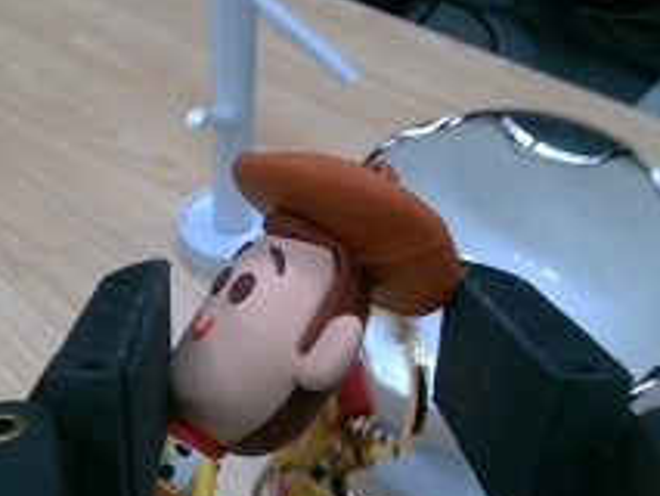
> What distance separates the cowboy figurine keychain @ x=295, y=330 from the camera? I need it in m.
0.094 metres
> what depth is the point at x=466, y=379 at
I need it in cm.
9.8 centimetres
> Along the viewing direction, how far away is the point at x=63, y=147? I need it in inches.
15.9 inches
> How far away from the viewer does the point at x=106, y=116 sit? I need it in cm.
42.9 centimetres
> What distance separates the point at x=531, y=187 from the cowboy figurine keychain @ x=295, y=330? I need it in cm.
19.6 centimetres
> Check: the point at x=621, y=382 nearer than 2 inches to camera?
nope
